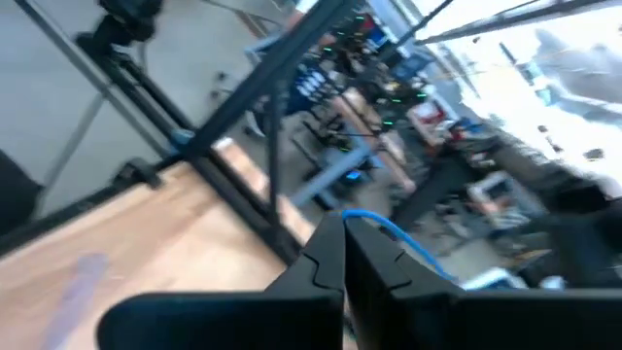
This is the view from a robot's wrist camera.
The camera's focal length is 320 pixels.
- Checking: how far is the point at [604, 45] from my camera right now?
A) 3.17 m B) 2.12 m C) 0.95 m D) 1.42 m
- A) 3.17 m
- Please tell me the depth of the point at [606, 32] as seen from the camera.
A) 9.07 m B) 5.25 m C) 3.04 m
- C) 3.04 m
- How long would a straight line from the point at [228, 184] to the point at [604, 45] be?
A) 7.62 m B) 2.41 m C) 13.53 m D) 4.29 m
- D) 4.29 m
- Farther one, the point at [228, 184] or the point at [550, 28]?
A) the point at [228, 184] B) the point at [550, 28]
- B) the point at [550, 28]
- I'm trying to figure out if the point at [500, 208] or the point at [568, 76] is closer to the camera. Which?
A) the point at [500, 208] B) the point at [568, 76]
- B) the point at [568, 76]
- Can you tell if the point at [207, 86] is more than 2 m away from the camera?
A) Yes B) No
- A) Yes
